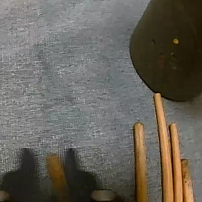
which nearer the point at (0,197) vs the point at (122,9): the point at (0,197)
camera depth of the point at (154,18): 0.11 metres
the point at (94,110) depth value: 0.13 metres
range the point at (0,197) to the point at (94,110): 0.08 metres
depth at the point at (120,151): 0.13 metres
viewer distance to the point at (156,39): 0.12 metres
